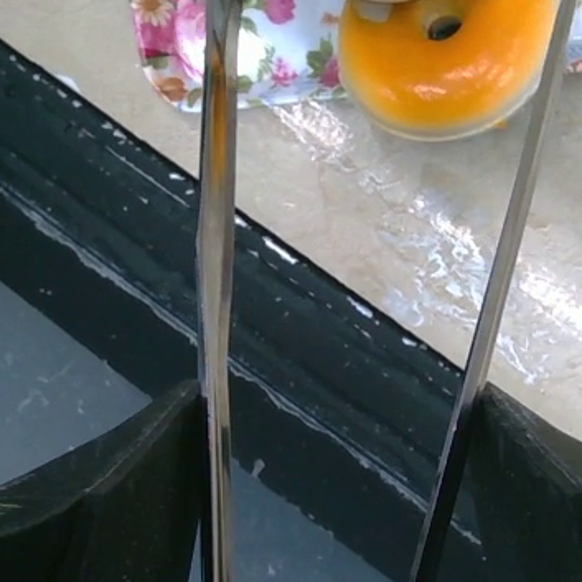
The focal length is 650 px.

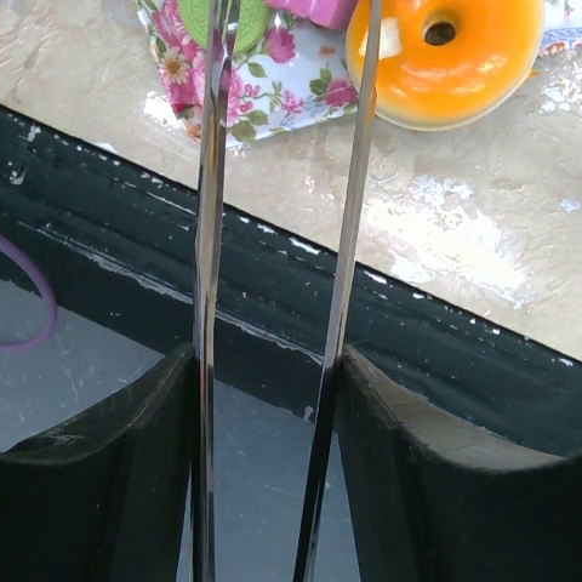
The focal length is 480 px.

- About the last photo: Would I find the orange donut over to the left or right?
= right
